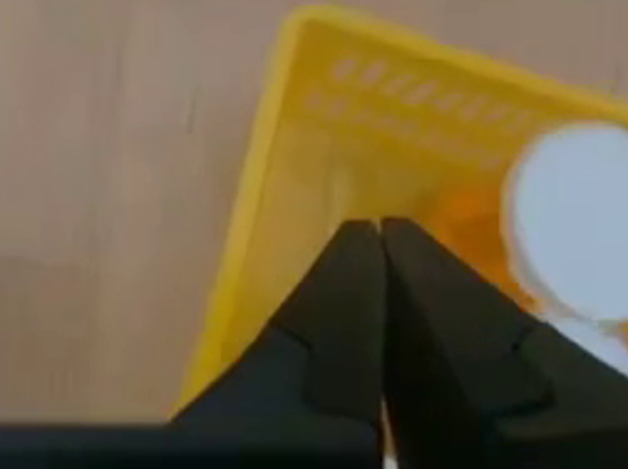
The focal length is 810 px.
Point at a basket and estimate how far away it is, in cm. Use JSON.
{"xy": [398, 120], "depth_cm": 21.7}
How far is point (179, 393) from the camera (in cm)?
21.5
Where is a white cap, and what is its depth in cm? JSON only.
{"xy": [596, 224], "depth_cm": 18.1}
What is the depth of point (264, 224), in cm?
22.7
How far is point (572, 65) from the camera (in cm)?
26.3
